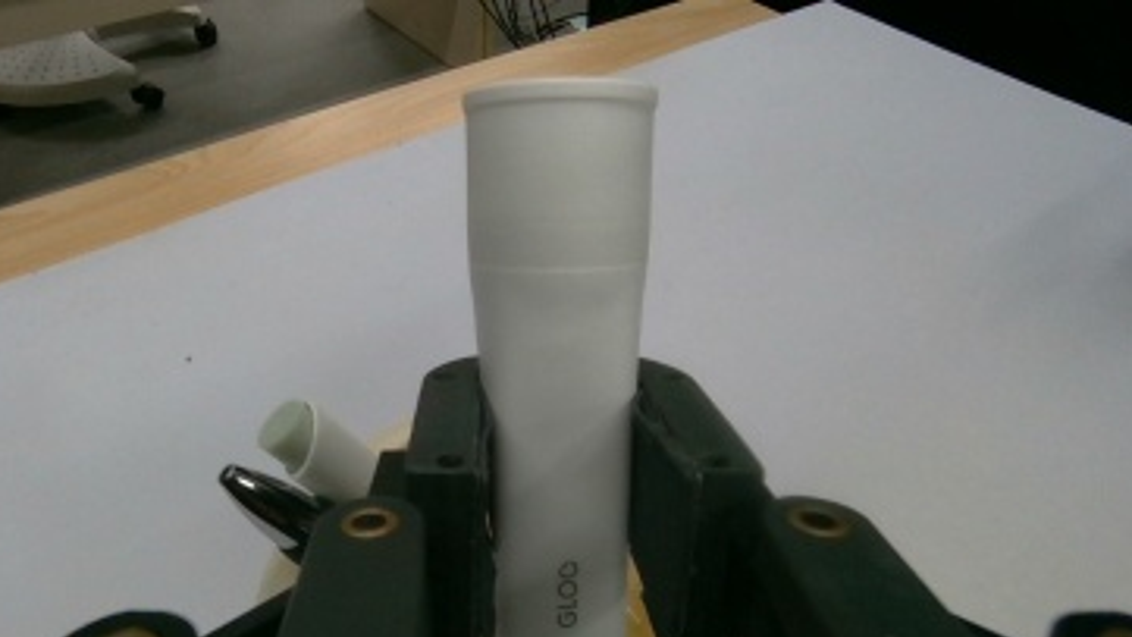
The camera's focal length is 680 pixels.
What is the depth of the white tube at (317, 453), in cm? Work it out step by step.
Real span ≈ 1.1 cm
Endpoints: (296, 481), (339, 428)
Span in the image = sqrt((339 - 296)^2 + (481 - 428)^2) = 68 px
Distance = focal length * real span / span in the image = 680 * 1.1 / 68 = 11.0 cm
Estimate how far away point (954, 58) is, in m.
0.484
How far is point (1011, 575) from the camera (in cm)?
23.0
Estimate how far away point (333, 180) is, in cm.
37.3
